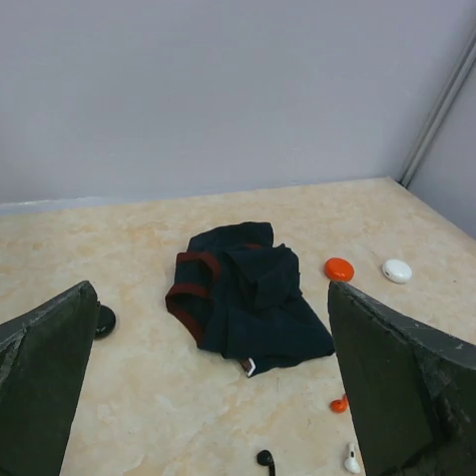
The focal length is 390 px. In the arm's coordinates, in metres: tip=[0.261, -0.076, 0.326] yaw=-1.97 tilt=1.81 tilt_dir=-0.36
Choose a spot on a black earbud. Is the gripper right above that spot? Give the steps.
Black earbud: pixel (264, 458)
Spot straight below the gripper: below the picture
Error right in the picture ≈ 0.094 m
Error up in the picture ≈ 0.083 m
Picture right, in the arm's axes = (cos(yaw), sin(yaw)) = (cos(-1.97), sin(-1.97)) = (-0.389, -0.921)
Picture up, in the arm's axes = (-sin(yaw), cos(yaw)) = (0.921, -0.389)
Move = error right * picture right + error up * picture up = 0.094 * (-0.389, -0.921) + 0.083 * (0.921, -0.389) = (0.040, -0.119) m
Target = tip + move = (0.261, -0.076) + (0.040, -0.119) = (0.301, -0.195) m
Distance to move = sqrt(0.040^2 + (-0.119)^2) = 0.126 m
Lined up (within 0.02 m)? 0.126 >= 0.02, so no
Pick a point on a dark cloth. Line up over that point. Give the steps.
Dark cloth: pixel (235, 295)
Spot straight below the gripper: below the picture
Error right in the picture ≈ 0.063 m
Error up in the picture ≈ 0.274 m
Picture right, in the arm's axes = (cos(yaw), sin(yaw)) = (cos(-1.97), sin(-1.97)) = (-0.389, -0.921)
Picture up, in the arm's axes = (-sin(yaw), cos(yaw)) = (0.921, -0.389)
Move = error right * picture right + error up * picture up = 0.063 * (-0.389, -0.921) + 0.274 * (0.921, -0.389) = (0.228, -0.165) m
Target = tip + move = (0.261, -0.076) + (0.228, -0.165) = (0.489, -0.241) m
Distance to move = sqrt(0.228^2 + (-0.165)^2) = 0.281 m
Lined up to begin with (within 0.02 m)? 0.281 >= 0.02, so no
